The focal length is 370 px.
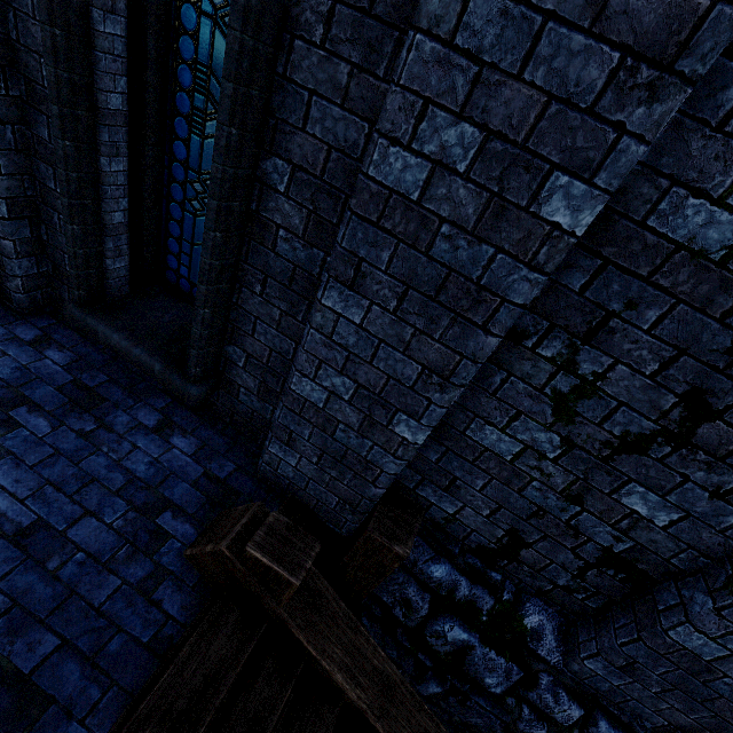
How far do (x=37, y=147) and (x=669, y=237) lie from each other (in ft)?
14.3

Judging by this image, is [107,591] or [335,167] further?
[107,591]

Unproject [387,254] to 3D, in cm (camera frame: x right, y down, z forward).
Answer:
(11, -58, 190)

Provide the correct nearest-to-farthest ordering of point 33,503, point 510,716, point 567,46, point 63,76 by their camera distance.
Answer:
point 567,46 < point 63,76 < point 33,503 < point 510,716

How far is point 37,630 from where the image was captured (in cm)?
210

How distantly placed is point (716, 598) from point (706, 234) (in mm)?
2088

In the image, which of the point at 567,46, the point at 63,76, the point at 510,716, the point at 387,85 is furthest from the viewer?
the point at 510,716

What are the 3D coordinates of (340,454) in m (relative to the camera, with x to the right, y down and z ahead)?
(-0.19, 0.66, 2.74)

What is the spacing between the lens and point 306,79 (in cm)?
194

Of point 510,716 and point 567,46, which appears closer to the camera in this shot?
point 567,46

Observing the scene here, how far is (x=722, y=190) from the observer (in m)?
1.52

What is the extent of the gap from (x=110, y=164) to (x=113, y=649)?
127 inches

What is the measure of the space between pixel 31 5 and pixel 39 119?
0.70 metres

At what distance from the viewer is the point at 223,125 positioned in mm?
1941

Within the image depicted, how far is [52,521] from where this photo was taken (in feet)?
8.21

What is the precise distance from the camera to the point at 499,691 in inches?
115

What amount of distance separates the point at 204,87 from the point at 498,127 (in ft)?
7.53

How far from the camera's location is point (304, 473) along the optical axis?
3.02 metres

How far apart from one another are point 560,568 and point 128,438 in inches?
143

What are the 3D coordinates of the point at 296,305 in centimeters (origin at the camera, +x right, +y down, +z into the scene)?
(-51, -44, 263)

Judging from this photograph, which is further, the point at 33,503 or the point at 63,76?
the point at 33,503

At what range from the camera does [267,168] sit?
225cm

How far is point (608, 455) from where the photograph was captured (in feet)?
7.32
